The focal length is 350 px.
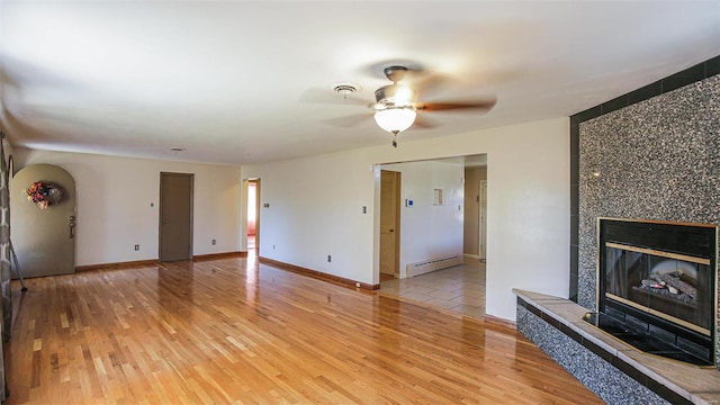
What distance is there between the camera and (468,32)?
182 centimetres

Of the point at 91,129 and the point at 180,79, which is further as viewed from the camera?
the point at 91,129

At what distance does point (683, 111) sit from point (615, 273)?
4.58 feet

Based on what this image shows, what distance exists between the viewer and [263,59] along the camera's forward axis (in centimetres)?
218

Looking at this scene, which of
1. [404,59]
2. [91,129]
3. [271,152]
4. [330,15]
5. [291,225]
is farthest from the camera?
[291,225]

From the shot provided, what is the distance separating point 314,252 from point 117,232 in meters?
4.23

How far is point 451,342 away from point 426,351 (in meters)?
0.37

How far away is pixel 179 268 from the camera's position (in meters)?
7.25

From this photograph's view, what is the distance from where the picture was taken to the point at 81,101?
3127 mm

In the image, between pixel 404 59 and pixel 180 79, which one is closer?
pixel 404 59

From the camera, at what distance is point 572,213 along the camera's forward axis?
3531mm

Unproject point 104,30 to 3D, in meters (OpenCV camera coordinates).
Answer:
(-1.35, -0.90, 1.82)

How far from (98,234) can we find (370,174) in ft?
18.9

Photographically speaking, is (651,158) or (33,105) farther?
(33,105)

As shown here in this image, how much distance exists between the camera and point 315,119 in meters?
3.74

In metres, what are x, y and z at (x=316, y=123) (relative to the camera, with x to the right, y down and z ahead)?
(-0.49, -0.90, 3.91)

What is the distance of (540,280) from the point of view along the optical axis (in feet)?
12.3

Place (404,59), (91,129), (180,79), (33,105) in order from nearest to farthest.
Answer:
(404,59) < (180,79) < (33,105) < (91,129)

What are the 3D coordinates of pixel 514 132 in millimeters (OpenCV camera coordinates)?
(1767, -803, 3947)

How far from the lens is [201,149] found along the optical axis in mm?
5965

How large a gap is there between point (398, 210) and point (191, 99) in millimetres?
4338

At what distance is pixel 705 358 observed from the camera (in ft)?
7.02

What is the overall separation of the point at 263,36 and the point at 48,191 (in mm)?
6714
